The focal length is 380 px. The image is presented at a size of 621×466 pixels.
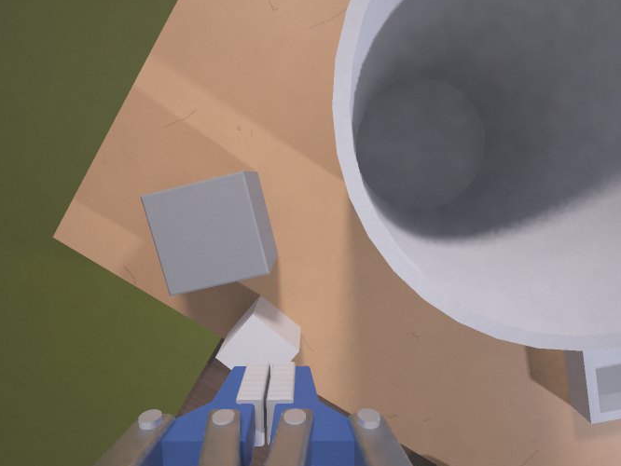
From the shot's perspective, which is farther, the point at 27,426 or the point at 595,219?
the point at 27,426

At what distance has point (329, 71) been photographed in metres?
0.172

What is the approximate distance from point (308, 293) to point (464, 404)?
0.327 feet

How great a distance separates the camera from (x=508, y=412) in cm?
19.7

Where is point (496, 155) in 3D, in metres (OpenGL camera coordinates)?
(0.079, 0.033, -0.164)

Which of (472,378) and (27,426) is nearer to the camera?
(472,378)

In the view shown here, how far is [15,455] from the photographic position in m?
1.127

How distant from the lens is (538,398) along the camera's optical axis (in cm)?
19.6

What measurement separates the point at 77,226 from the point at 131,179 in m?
0.036

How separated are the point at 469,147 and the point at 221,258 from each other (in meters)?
0.120

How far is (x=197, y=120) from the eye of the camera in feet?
0.574

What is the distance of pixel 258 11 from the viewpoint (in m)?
0.168

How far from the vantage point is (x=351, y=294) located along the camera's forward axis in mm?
188

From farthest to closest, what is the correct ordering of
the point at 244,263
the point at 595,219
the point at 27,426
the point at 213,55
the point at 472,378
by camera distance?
the point at 27,426 > the point at 472,378 > the point at 213,55 > the point at 244,263 > the point at 595,219

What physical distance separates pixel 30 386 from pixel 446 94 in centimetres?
137.3

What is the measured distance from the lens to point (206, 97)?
0.569ft

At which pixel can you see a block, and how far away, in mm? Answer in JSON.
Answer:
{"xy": [260, 337], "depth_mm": 163}

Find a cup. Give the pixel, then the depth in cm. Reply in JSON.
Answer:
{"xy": [499, 150], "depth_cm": 16.2}

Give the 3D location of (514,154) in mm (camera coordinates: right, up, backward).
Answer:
(81, 31, -153)
